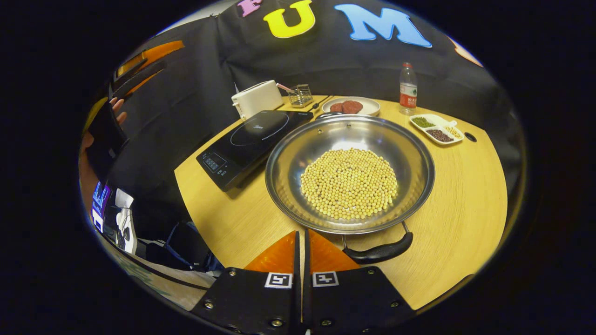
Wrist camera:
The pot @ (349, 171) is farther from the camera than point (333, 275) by 200 millimetres.
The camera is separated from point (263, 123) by 431 millimetres.
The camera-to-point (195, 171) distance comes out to 417 millimetres.
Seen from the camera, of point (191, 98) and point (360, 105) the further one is point (191, 98).
